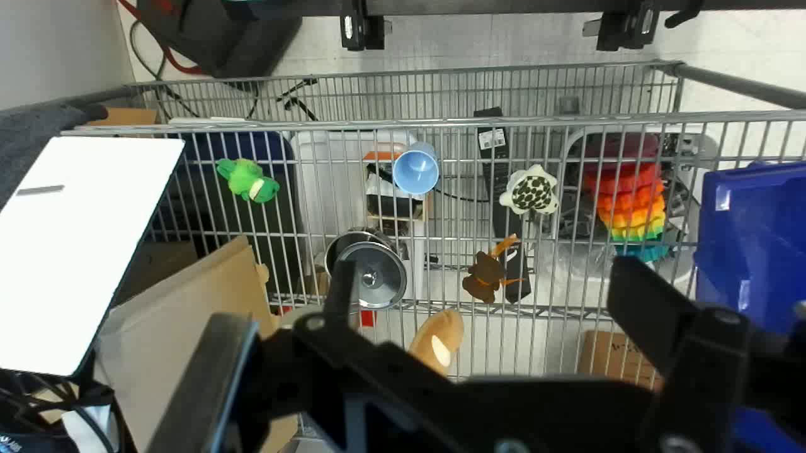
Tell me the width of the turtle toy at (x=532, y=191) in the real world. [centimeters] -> To grasp the turtle toy at (x=532, y=191), the gripper must open about 5.8 cm.
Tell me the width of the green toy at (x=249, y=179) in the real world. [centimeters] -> To grasp the green toy at (x=249, y=179), the gripper must open about 4.9 cm.
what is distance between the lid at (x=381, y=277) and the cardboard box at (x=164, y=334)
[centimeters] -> The distance from the lid at (x=381, y=277) to the cardboard box at (x=164, y=334) is 26.8 cm.
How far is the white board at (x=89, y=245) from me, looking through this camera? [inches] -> From where the picture was taken, the white board at (x=89, y=245) is about 20.9 in away.
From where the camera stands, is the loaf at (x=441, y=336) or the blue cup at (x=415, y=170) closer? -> Depth-wise, of the loaf at (x=441, y=336) and the blue cup at (x=415, y=170), the nearer is the blue cup.
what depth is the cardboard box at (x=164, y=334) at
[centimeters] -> The cardboard box at (x=164, y=334) is at a depth of 55.6 cm.
